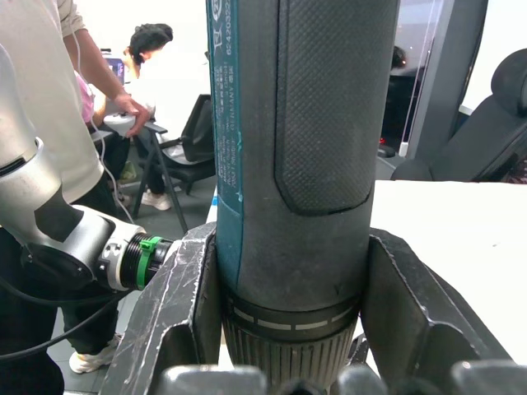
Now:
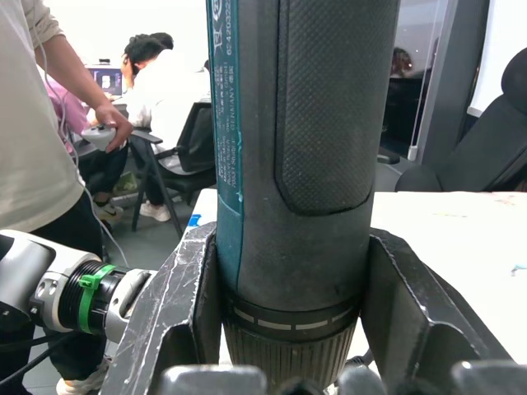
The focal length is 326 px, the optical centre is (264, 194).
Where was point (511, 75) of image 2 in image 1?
[501, 77]
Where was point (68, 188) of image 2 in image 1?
[89, 171]
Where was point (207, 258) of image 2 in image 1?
on the gripper
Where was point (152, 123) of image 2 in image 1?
[155, 114]
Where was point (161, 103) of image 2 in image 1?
[166, 93]
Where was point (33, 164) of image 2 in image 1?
[61, 147]
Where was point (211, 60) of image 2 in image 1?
on the gripper
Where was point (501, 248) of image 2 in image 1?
[486, 228]
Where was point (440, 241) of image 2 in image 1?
[433, 221]
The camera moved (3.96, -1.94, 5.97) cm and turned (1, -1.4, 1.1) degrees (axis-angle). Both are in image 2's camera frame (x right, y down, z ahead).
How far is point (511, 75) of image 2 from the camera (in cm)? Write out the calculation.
Same point in image 1: (501, 77)
Lens distortion: small
Without the rotation = (501, 77) rotated by (-1, 1.4, -1.1) degrees = (510, 77)
Parallax in y = 77 − 75 = 2 px, too small to triangulate
Estimated depth ≈ 84.7 cm
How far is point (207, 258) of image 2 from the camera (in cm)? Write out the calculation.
Same point in image 1: it moves with the camera, so can't triangulate
Estimated depth ≈ 7.3 cm
